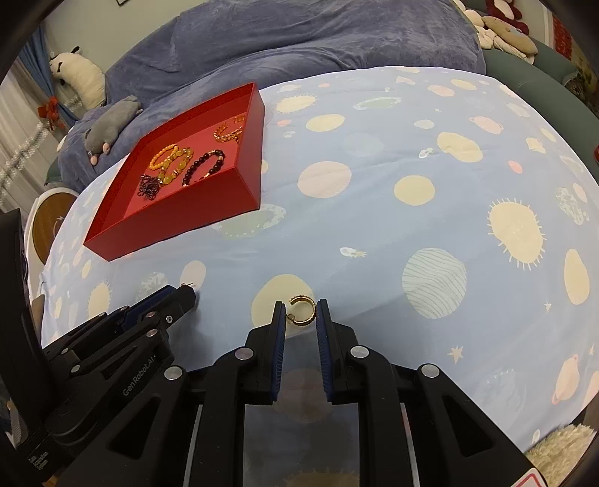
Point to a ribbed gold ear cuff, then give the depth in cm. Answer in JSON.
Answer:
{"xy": [301, 311], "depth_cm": 14.4}

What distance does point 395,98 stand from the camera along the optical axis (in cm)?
25.2

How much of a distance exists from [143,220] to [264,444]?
214mm

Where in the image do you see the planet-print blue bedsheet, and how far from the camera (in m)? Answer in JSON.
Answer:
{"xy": [374, 224], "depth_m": 0.163}

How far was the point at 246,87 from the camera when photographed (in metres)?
0.29

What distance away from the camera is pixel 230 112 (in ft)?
1.06

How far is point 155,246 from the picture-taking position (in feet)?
0.72

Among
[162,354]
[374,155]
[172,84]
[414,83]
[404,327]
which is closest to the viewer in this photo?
[162,354]

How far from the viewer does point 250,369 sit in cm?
7.2

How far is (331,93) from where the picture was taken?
0.29 metres

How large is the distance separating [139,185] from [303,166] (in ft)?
0.97

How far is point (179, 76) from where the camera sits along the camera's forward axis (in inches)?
35.57

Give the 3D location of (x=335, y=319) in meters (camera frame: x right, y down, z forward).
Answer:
(0.021, 0.041, 0.138)

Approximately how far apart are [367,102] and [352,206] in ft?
0.63

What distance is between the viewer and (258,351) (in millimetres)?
81

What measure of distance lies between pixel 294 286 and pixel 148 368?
105 mm

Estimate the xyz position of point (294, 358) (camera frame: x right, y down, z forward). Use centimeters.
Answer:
(-0.4, 6.4, 13.1)

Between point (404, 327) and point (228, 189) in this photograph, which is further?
point (228, 189)
